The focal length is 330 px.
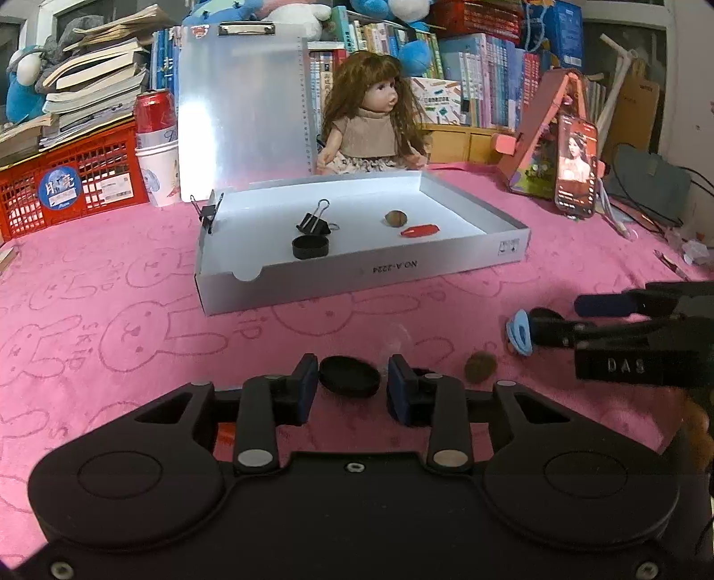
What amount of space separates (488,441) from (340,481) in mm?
120

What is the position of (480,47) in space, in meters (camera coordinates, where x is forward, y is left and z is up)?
(0.553, -0.270, 0.504)

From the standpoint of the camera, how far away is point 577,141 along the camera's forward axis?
41.5 centimetres

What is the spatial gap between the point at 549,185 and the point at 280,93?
1.580 feet

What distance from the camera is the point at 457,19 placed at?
1.800 ft

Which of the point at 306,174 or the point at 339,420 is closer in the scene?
the point at 339,420

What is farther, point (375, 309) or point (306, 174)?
point (306, 174)

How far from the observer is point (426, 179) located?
459 millimetres

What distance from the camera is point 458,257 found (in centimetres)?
27.3

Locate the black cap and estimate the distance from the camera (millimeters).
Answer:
[349, 375], 167 millimeters

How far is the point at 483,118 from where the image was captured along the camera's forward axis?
0.638 meters

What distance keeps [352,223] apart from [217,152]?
0.257 m

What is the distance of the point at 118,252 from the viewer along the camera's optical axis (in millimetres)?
314

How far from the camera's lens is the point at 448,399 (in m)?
0.085

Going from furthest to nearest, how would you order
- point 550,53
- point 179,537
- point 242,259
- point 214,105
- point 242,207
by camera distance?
point 550,53, point 214,105, point 242,207, point 242,259, point 179,537

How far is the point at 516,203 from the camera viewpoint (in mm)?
479

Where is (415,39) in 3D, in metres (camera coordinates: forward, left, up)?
(0.538, -0.122, 0.492)

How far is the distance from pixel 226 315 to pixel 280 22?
581mm

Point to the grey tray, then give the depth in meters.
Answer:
[357,286], 0.253 meters
